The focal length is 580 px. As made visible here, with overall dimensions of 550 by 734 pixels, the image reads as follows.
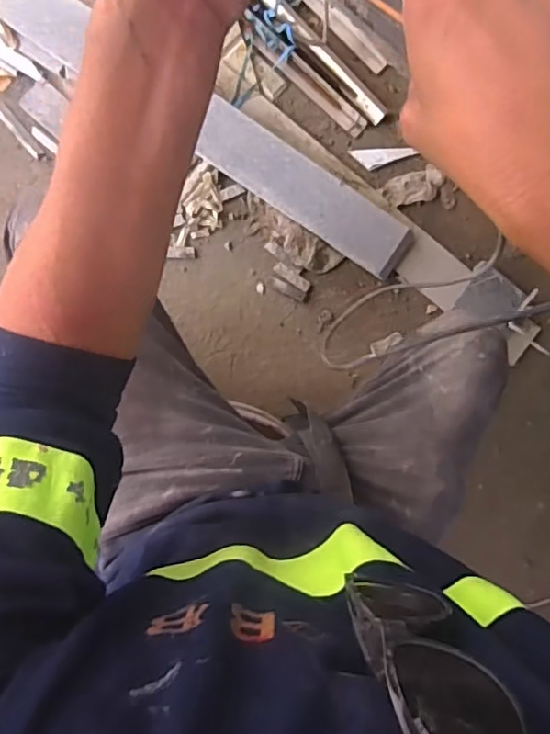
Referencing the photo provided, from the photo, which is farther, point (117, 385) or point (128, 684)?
point (117, 385)

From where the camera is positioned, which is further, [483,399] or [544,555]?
[544,555]

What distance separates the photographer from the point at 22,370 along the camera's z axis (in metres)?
0.334

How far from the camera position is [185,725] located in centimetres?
19.7

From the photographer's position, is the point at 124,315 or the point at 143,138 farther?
the point at 124,315

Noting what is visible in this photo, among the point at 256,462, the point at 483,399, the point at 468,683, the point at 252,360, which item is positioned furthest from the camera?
the point at 252,360

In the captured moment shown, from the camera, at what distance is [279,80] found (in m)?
1.047

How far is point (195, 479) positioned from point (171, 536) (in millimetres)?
84

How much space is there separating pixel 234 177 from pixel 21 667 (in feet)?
3.018

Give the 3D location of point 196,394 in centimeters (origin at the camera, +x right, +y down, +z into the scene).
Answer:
(-7.7, 2.7, 57.8)

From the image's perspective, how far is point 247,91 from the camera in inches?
40.75

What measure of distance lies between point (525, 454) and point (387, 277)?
431mm

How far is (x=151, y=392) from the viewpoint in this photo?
1.791ft

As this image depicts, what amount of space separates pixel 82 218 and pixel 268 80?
2.835 feet

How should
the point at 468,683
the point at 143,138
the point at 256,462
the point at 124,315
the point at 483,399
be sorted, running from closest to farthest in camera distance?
the point at 468,683 → the point at 143,138 → the point at 124,315 → the point at 256,462 → the point at 483,399

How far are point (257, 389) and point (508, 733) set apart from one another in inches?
33.87

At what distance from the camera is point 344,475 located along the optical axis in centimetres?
58.6

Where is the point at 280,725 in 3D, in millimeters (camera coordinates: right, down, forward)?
(2, 123, 198)

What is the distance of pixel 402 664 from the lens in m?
0.216

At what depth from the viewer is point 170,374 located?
1.837ft

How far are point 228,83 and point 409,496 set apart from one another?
0.800 m

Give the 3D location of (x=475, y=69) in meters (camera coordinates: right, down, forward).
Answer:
(0.080, -0.120, 0.228)

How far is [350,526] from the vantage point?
1.245 feet
